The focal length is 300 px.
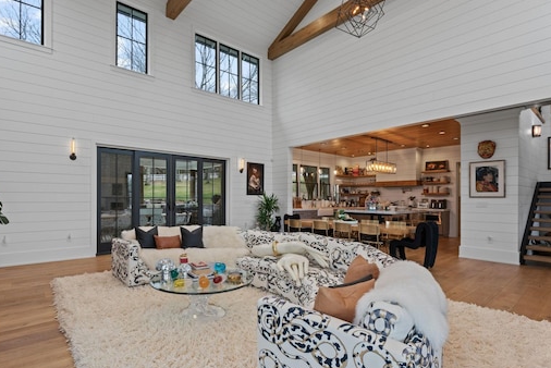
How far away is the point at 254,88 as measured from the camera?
8768 mm

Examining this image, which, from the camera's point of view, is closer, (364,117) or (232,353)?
(232,353)

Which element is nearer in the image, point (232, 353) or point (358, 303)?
point (358, 303)

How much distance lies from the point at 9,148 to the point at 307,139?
244 inches

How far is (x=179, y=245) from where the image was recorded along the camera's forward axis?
4.55m

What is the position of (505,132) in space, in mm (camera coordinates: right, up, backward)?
(4372, 972, -6290)

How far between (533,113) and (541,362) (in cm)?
646

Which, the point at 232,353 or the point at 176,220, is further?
the point at 176,220

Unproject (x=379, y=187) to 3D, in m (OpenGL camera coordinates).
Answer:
(3.80, -0.17, -11.67)

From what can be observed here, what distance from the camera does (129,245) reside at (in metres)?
3.78

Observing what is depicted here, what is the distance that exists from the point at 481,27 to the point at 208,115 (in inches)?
217

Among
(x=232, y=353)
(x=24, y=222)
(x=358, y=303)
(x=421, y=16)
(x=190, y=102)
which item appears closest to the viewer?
(x=358, y=303)

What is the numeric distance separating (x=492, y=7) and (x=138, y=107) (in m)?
6.51

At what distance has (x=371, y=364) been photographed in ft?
4.60

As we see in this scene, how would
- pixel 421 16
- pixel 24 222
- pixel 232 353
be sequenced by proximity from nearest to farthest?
pixel 232 353 → pixel 24 222 → pixel 421 16

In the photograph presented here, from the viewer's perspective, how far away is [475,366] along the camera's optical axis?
2.27 m

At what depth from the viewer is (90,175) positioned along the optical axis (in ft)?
18.4

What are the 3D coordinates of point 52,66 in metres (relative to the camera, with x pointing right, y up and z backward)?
(-4.03, 2.11, -5.24)

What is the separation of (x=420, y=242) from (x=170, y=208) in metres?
5.05

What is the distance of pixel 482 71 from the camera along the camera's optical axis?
5293 mm

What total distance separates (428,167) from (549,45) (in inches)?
238

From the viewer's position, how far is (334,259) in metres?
3.56

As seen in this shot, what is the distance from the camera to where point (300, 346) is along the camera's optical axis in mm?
1637
